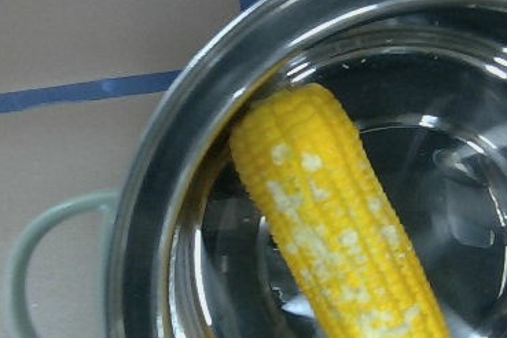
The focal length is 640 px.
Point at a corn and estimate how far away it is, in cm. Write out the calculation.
Pixel: (302, 166)
Edges: (315, 313), (416, 258)
Size in pixels = √((416 - 315)² + (313 - 258)²) = 115 px
True size ≈ 4.6 cm
Depth = focal length × true size / size in pixels = 640 × 4.6 / 115 = 25.6 cm
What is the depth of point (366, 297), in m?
0.246
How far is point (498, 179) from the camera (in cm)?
30.4
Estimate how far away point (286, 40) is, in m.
0.205
